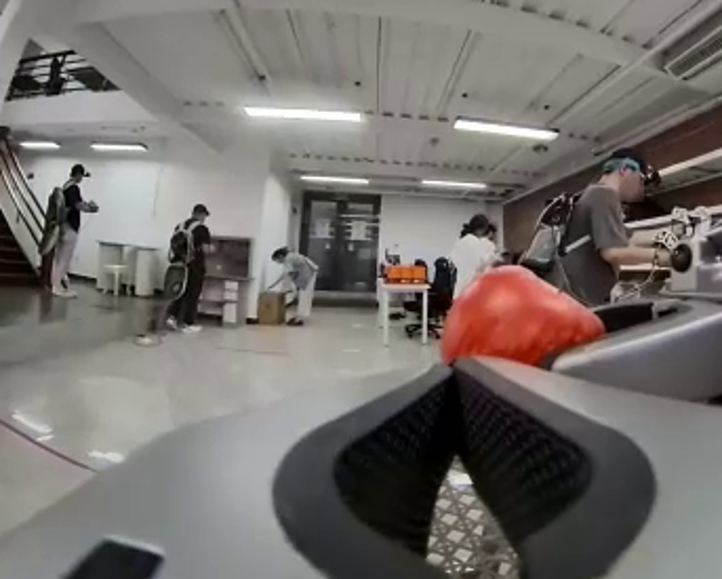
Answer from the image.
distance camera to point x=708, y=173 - 5 feet.
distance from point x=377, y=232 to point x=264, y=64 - 10 feet.
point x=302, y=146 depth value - 15 feet.
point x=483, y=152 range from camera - 13 feet.
